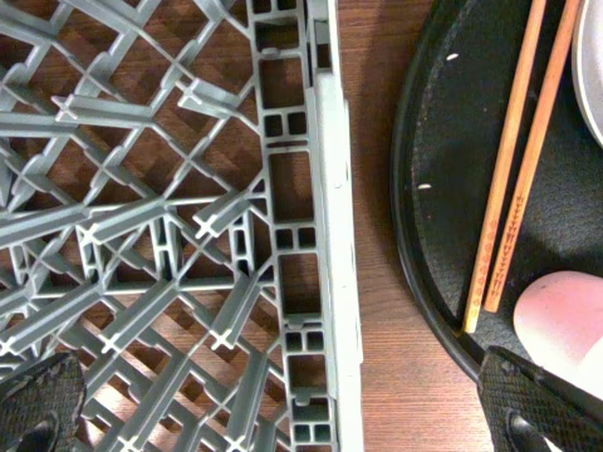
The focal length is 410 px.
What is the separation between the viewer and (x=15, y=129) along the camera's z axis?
198 mm

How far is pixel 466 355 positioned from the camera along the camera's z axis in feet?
0.85

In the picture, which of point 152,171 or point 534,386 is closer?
point 534,386

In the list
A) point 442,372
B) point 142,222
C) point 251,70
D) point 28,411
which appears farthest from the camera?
point 442,372

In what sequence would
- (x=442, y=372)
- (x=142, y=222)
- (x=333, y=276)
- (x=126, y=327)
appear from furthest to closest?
(x=442, y=372)
(x=142, y=222)
(x=126, y=327)
(x=333, y=276)

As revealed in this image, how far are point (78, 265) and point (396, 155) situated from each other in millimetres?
218

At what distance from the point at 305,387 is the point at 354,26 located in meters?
0.23

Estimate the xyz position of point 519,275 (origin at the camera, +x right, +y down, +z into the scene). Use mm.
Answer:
(134, 31, 257)

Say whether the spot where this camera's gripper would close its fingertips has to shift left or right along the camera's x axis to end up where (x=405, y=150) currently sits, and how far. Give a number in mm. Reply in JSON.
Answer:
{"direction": "right", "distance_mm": 65}

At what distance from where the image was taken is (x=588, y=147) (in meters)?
0.24

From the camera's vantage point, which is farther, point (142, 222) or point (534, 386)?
point (142, 222)

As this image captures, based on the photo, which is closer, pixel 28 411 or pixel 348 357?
pixel 28 411

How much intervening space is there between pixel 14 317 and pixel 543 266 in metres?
0.35

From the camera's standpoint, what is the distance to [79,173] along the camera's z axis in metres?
0.26

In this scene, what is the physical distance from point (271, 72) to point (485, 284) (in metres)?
0.18

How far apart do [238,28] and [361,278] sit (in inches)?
6.59

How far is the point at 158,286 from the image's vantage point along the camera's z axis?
24.5 centimetres

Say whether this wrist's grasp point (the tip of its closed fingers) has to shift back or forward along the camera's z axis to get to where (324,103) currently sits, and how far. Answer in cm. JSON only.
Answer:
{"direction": "forward", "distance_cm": 5.4}

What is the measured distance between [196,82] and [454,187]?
6.43 inches

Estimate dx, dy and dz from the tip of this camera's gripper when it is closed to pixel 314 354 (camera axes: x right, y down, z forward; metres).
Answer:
(0.013, 0.048, 0.166)

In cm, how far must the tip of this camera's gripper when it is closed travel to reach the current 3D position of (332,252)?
7.2

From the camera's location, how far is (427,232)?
0.26 meters

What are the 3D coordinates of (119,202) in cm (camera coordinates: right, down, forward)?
(-11.6, -1.5, 25.6)

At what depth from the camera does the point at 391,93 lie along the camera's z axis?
243mm

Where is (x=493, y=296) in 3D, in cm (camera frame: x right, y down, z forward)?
(11.8, 4.4, 25.6)

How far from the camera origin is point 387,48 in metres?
0.24

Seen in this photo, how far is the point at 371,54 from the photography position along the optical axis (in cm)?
24.0
